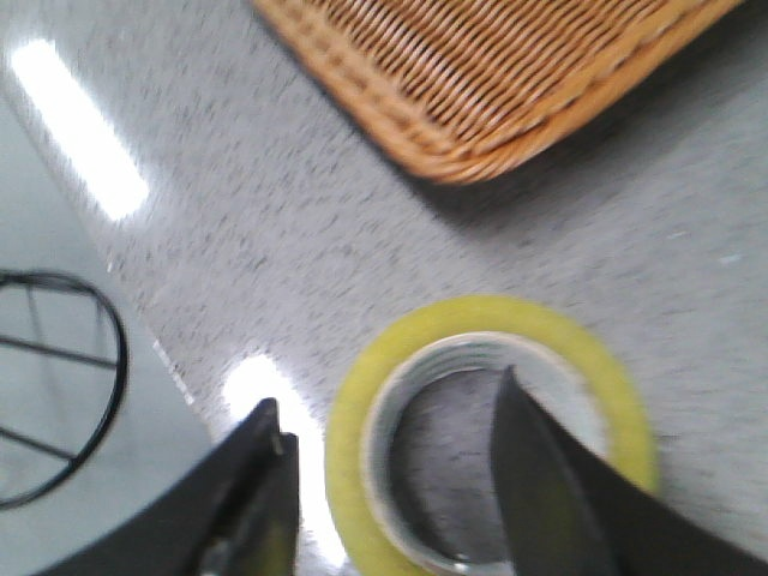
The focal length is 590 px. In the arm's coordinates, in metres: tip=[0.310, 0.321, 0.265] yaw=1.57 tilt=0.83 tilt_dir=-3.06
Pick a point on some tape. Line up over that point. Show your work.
Tape: at (438, 321)
Spot straight below the gripper: (426, 505)
Offset right in the image ≈ 0.010 m
Offset up in the image ≈ 0.059 m
Image right, in the arm's axes = (cos(yaw), sin(yaw)) = (cos(1.57), sin(1.57)) = (0.001, 1.000)
Image up, in the arm's axes = (-sin(yaw), cos(yaw)) = (-1.000, 0.001)
Move = offset right × image right + offset up × image up = 0.010 × (0.001, 1.000) + 0.059 × (-1.000, 0.001) = (-0.059, 0.010) m
New position = tip + move = (0.310, 0.321) + (-0.059, 0.010) = (0.251, 0.331) m
Length of the move = √((-0.059)² + 0.010²) = 0.060 m
Already lined up (within 0.02 m)? 0.060 ≥ 0.02, so no
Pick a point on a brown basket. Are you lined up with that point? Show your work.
Brown basket: at (465, 87)
Spot straight below the gripper: (426, 505)
Offset right in the image ≈ 0.030 m
Offset up in the image ≈ 0.196 m
Image right, in the arm's axes = (cos(yaw), sin(yaw)) = (cos(1.57), sin(1.57)) = (0.001, 1.000)
Image up, in the arm's axes = (-sin(yaw), cos(yaw)) = (-1.000, 0.001)
Move = offset right × image right + offset up × image up = 0.030 × (0.001, 1.000) + 0.196 × (-1.000, 0.001) = (-0.196, 0.030) m
New position = tip + move = (0.310, 0.321) + (-0.196, 0.030) = (0.114, 0.351) m
Length of the move = √((-0.196)² + 0.030²) = 0.198 m
Lined up (within 0.02 m)? 0.198 ≥ 0.02, so no
